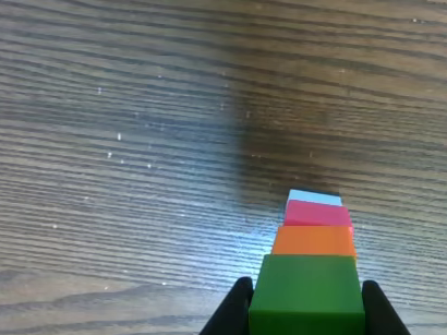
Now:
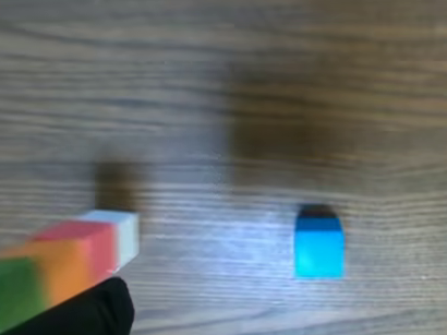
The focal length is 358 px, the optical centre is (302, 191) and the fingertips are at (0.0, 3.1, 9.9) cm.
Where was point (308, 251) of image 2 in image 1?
out of view
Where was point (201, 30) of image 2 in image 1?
out of view
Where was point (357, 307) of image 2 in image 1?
out of view
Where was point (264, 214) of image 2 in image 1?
out of view
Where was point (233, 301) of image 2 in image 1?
[430, 305]
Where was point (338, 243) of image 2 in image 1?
out of view
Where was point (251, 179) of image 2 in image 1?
out of view
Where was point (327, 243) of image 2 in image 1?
out of view
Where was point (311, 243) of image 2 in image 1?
out of view
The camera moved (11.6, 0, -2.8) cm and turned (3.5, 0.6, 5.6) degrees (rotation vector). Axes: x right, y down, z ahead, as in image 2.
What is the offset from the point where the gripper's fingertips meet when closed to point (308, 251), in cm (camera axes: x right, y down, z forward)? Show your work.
Same point in image 1: out of view, so can't triangulate
Depth by eye ≈ 18.6 cm
Right of the camera = (x - centre x) * depth / focal length = (308 - 302) * 18.6 / 358 = 0.3 cm
Down from the camera = (y - centre y) * depth / focal length = (251 - 191) * 18.6 / 358 = 3.1 cm
From the fingertips = (right, down, depth) - fingertips = (0.3, 3.1, 18.6) - (0.0, 3.1, 9.9) = (0.3, 0.0, 8.7) cm
Between the fingers? no
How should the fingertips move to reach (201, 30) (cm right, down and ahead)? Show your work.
Same point in image 1: out of view, so can't triangulate
Depth by eye ≈ 19.2 cm
Right of the camera = (x - centre x) * depth / focal length = (201 - 302) * 19.2 / 358 = -5.4 cm
Down from the camera = (y - centre y) * depth / focal length = (30 - 191) * 19.2 / 358 = -8.6 cm
From the fingertips = (right, down, depth) - fingertips = (-5.4, -8.6, 19.2) - (0.0, 3.1, 9.9) = (-5.4, -11.7, 9.3) cm
Between the fingers? no
